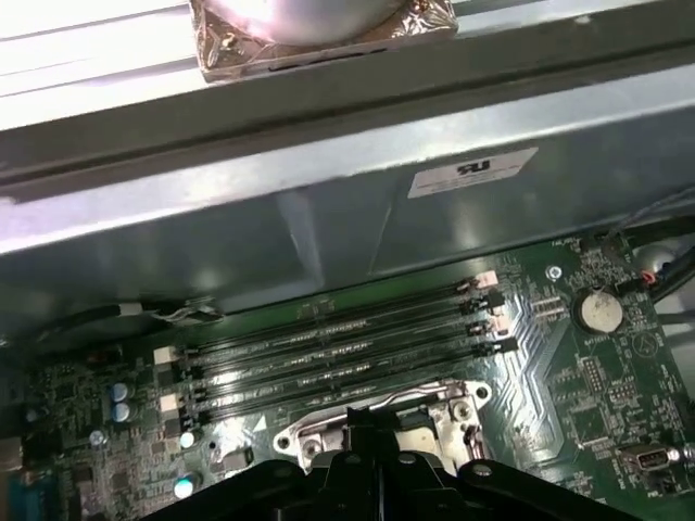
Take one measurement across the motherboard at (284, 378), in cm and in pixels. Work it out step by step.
Physical span ≈ 31.2 cm
Edges: (31, 379), (680, 378)
Span in pixels = √((680 − 31)² + (379 − 378)²) = 649 px
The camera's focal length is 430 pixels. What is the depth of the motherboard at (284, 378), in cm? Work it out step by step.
Distance = focal length × physical span / span in pixels = 430 × 31.2 / 649 = 20.7 cm
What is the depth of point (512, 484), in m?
0.100
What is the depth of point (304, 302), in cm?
21.1
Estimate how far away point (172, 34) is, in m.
0.272
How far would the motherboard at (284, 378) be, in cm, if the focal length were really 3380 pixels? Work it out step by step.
Distance = focal length × physical span / span in pixels = 3380 × 31.2 / 649 = 162.5 cm
